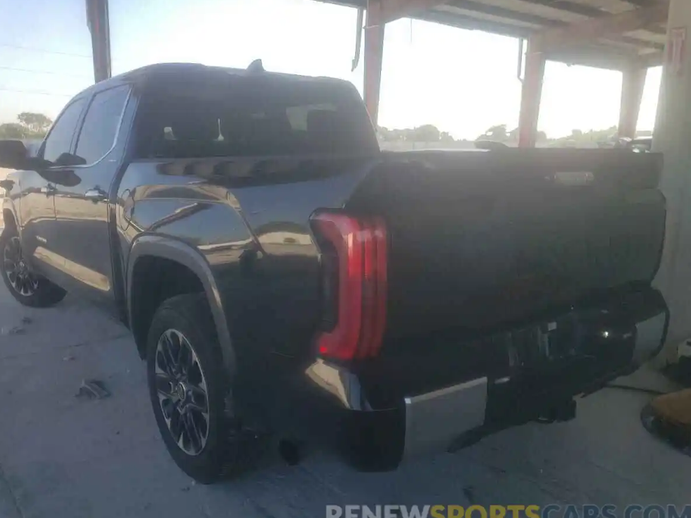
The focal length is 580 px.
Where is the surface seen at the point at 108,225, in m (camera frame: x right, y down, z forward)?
(-1.27, -0.18, 3.07)

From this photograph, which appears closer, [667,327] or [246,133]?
[667,327]

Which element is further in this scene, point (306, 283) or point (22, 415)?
point (22, 415)

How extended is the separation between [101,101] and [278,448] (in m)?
2.50

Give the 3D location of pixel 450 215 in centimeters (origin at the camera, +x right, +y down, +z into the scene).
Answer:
(32, -13, 178)

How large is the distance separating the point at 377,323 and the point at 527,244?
661 mm

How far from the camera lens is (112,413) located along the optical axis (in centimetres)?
325

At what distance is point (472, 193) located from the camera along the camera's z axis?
1.82 metres

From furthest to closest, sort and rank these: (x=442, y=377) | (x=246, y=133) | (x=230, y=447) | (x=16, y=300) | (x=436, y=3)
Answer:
1. (x=436, y=3)
2. (x=16, y=300)
3. (x=246, y=133)
4. (x=230, y=447)
5. (x=442, y=377)

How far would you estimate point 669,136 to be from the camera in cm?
402

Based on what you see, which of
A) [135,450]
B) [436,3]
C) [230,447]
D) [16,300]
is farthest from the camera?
[436,3]

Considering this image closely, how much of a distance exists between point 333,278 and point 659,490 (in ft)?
6.39

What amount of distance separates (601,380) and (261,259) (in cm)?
143

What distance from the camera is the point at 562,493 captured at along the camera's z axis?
8.38 ft

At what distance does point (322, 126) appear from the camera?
151 inches

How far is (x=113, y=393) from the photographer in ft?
11.6

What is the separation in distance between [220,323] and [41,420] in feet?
5.67

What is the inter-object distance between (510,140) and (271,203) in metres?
17.7

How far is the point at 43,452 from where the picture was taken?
2.82 m

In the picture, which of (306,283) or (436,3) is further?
(436,3)

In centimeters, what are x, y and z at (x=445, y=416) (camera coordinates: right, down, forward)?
(30, 48, 175)

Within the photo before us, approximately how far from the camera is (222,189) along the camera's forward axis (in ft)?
6.87

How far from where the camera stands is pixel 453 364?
1802 mm
